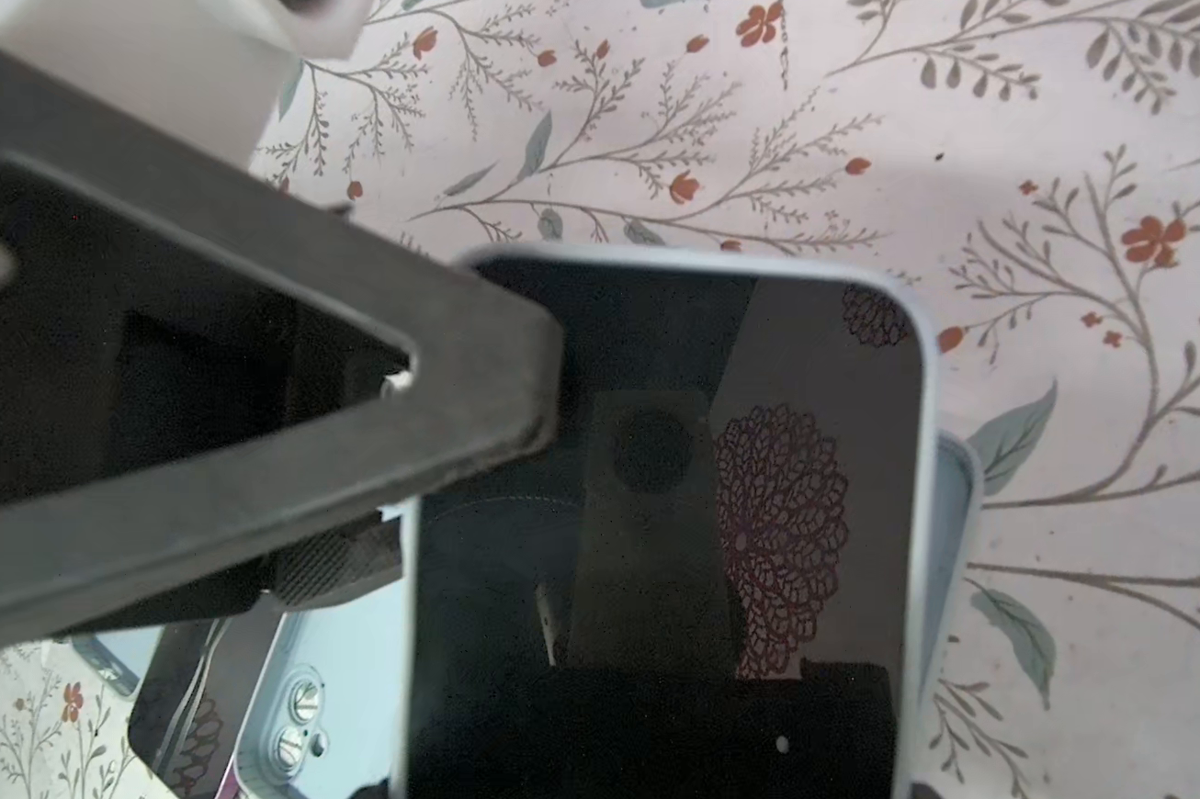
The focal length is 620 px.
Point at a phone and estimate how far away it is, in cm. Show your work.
Pixel: (665, 610)
Edge pixels: (414, 637), (920, 668)
Span in pixels = √((920 − 414)² + (668 − 637)²) = 507 px
True span ≈ 7.0 cm
Depth = focal length × true span ÷ span in pixels = 620 × 7.0 ÷ 507 = 8.6 cm
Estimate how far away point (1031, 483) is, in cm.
15.8
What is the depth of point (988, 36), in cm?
18.6
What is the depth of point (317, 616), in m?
0.249
